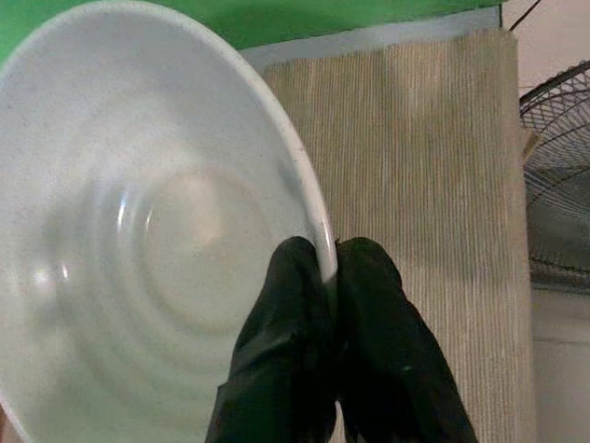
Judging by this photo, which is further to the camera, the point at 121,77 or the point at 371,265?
the point at 121,77

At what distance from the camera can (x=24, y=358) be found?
15.4cm

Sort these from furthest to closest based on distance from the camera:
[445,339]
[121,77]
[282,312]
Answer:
1. [445,339]
2. [121,77]
3. [282,312]

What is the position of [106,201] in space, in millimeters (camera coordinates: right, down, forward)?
(-80, -8, 159)

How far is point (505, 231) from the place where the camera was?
0.17 m

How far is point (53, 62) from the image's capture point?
0.403 feet

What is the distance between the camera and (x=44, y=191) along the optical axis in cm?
15.5

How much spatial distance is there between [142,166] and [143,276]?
0.05 metres

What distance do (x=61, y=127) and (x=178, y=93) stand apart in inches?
2.12

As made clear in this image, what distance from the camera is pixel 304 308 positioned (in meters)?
0.07

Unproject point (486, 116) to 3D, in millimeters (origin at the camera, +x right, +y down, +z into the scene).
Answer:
(90, -50, 177)

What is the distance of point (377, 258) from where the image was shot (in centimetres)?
7.8

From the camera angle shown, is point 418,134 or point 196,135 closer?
point 196,135

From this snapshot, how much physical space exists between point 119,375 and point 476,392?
0.15m

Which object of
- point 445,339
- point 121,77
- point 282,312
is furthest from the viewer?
point 445,339

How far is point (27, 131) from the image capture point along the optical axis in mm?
140

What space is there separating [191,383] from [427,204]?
0.13 metres

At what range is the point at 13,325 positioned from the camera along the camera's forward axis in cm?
15.5

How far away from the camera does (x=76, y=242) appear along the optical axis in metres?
0.16

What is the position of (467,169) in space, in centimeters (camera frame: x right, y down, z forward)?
(7.9, -2.4, 17.2)

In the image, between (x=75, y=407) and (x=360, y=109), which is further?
(x=360, y=109)

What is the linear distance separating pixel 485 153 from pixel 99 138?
6.57 inches

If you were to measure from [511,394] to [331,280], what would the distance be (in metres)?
0.13
